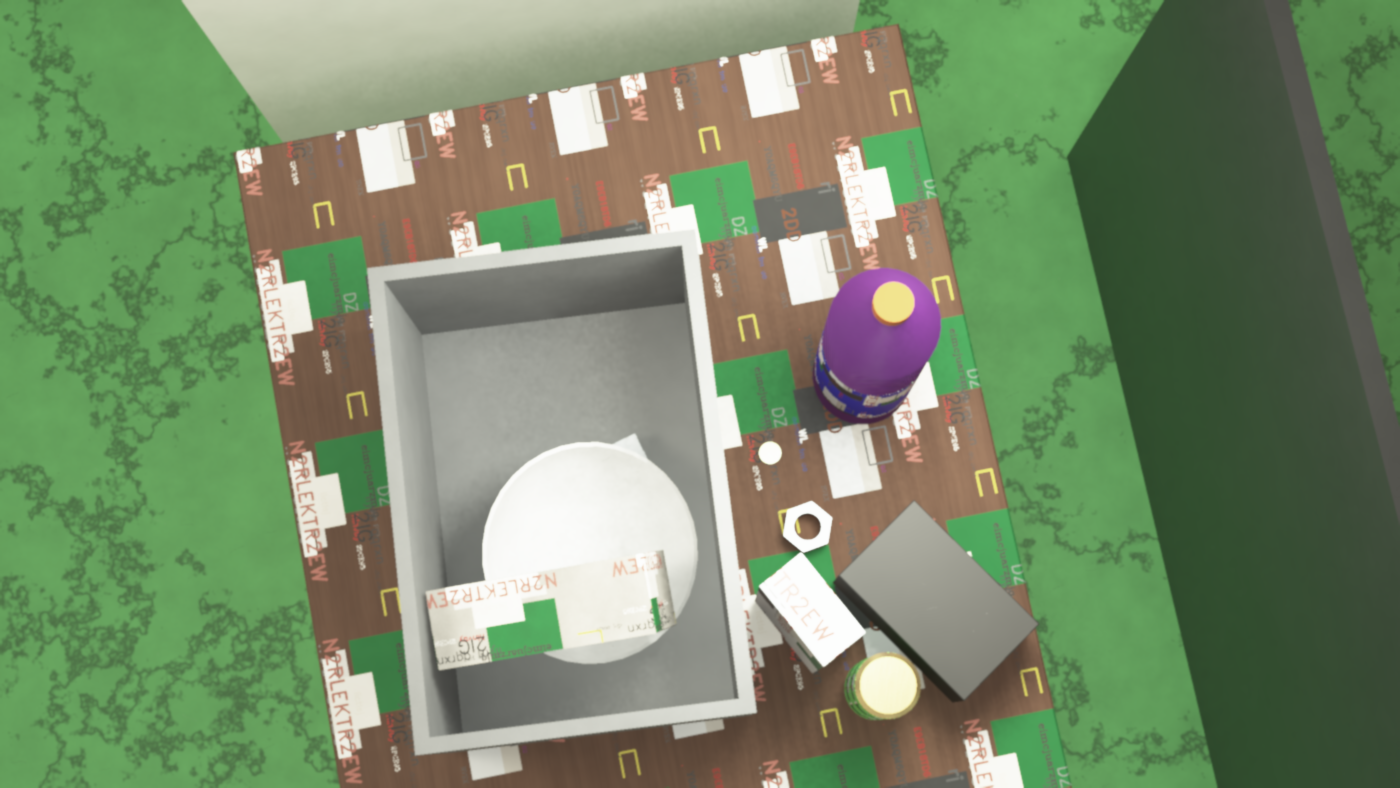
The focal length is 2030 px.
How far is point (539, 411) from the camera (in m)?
1.798
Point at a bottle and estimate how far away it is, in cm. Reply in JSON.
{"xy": [875, 345], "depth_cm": 153.9}
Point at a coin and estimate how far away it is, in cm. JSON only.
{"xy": [770, 453], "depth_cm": 179.2}
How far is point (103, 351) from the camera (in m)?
2.482
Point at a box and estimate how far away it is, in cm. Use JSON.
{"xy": [807, 613], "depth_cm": 159.6}
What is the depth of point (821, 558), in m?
1.779
